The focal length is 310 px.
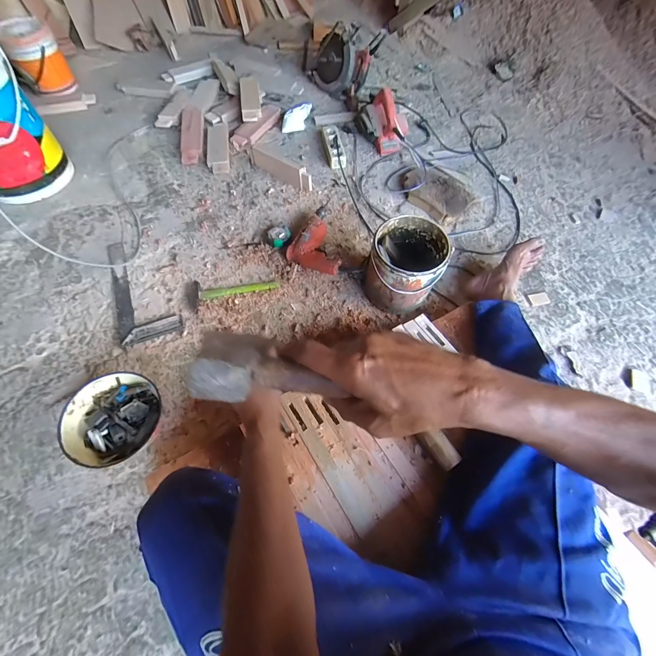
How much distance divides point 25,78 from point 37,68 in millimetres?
103

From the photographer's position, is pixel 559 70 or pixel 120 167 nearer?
pixel 120 167

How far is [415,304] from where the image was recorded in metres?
0.815

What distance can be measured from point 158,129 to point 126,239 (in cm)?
57.4

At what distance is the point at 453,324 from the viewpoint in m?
0.765

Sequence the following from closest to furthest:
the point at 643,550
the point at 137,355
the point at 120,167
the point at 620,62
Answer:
1. the point at 643,550
2. the point at 137,355
3. the point at 120,167
4. the point at 620,62

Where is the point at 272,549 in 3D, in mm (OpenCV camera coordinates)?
(-55, 217, 302)

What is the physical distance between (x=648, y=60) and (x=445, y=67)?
778 millimetres

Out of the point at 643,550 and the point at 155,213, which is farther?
the point at 155,213

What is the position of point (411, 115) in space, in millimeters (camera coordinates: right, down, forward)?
(328, -835, 1210)

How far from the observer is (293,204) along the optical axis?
3.303 feet

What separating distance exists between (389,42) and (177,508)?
207.8cm

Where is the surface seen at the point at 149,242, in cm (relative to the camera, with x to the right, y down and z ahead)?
(-53.7, -25.8, 92.4)

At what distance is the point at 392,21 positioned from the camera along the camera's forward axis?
5.058 ft

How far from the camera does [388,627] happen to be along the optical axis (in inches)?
13.19

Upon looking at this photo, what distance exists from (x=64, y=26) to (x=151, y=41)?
0.389 metres

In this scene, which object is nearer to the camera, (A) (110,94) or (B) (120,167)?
(B) (120,167)

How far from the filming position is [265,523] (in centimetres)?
31.5

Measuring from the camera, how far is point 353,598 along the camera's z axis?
0.351 meters

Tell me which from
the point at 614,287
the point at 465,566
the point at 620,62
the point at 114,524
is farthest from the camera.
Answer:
the point at 620,62

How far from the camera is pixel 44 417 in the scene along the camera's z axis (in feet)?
2.257

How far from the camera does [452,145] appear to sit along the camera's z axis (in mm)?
1174

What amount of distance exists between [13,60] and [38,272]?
963 millimetres
